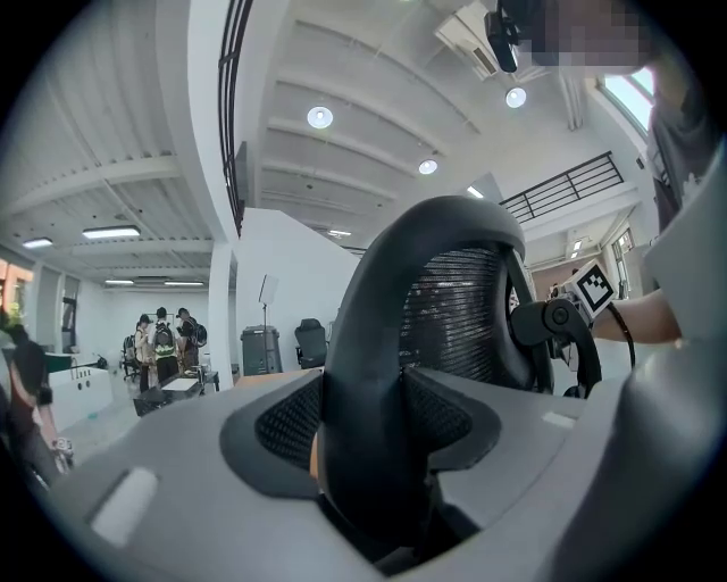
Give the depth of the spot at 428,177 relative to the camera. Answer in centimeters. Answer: Roughly 557.7 centimeters.
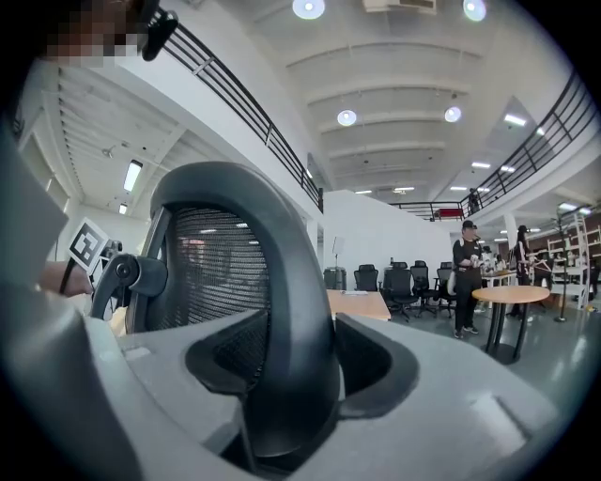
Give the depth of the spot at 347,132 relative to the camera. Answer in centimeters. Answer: Roughly 451.1 centimeters.
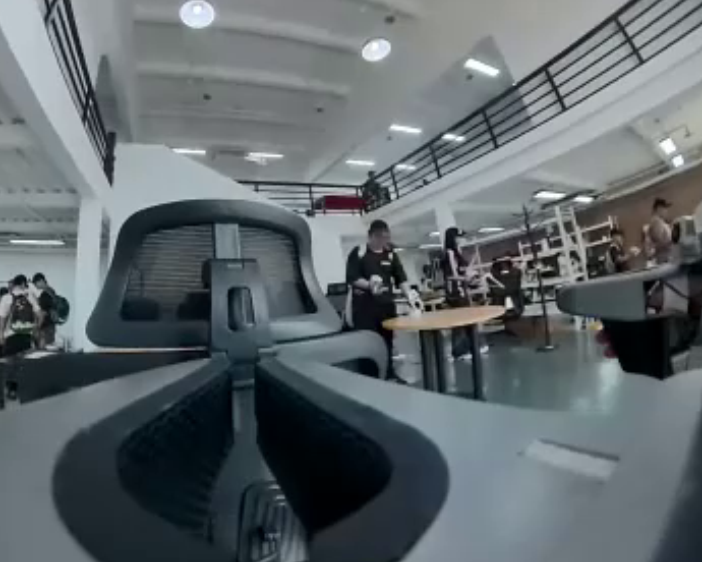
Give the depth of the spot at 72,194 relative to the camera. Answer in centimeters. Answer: Roughly 269.0 centimeters.
